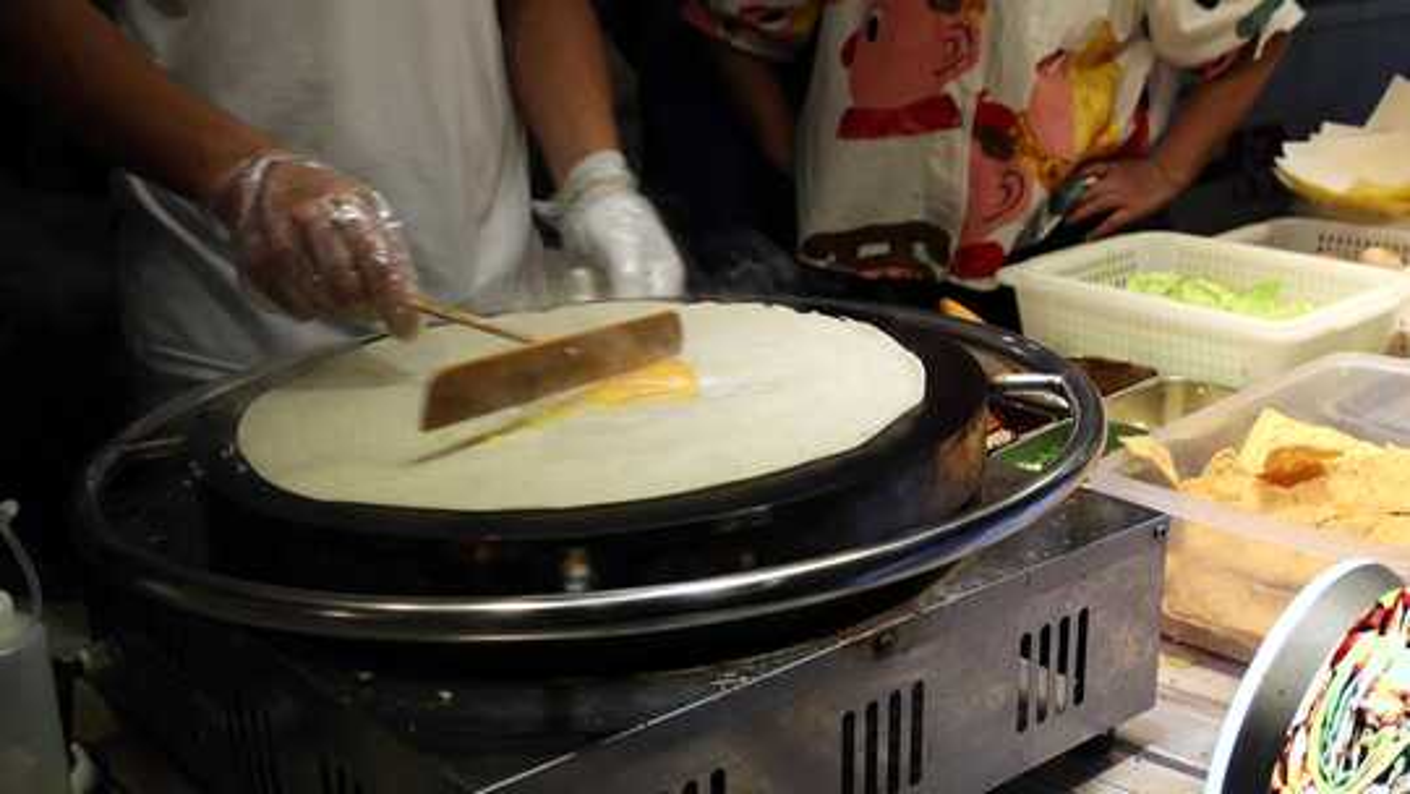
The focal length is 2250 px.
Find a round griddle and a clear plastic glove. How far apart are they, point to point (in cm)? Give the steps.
Round griddle: at (594, 552), depth ≈ 119.3 cm
Clear plastic glove: at (317, 241), depth ≈ 145.9 cm
Offset in the image plane ≈ 26.5 cm
Depth offset = 145.9 - 119.3 = 26.6 cm
Distance = √(offset in the image plane² + depth offset²) = √(26.5² + 26.6²) = 37.5 cm
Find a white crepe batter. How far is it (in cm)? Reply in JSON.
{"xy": [586, 450], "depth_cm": 132.1}
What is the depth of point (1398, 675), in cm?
136.6
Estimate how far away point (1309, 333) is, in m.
2.017
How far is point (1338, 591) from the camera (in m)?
1.336
